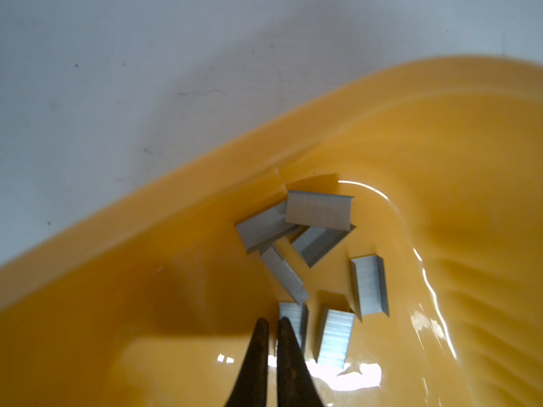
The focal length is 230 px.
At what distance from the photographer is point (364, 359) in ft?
0.35

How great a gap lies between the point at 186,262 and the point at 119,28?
0.09m

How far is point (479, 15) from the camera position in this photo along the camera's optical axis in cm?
9.9

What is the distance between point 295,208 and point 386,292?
2.07 inches

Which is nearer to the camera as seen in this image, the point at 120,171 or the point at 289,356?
the point at 289,356

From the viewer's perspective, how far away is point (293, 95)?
0.10 metres

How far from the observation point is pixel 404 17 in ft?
0.32

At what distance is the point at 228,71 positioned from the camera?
96mm

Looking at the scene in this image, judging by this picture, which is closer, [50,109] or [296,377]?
[296,377]

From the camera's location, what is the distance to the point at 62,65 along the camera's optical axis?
0.304ft

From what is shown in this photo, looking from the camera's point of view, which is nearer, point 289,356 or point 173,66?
point 289,356

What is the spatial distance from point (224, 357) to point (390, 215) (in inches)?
3.64

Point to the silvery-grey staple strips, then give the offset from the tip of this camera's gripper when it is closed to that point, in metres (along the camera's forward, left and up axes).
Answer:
[317,213], offset (-0.003, -0.019, 0.045)

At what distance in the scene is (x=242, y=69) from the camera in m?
0.10

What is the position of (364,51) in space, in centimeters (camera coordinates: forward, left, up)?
(9.7, -4.0, 6.1)

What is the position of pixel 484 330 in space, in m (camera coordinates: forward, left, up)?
(0.094, -0.087, -0.048)

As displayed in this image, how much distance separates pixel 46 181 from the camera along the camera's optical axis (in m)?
0.10

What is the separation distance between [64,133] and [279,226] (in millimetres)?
96
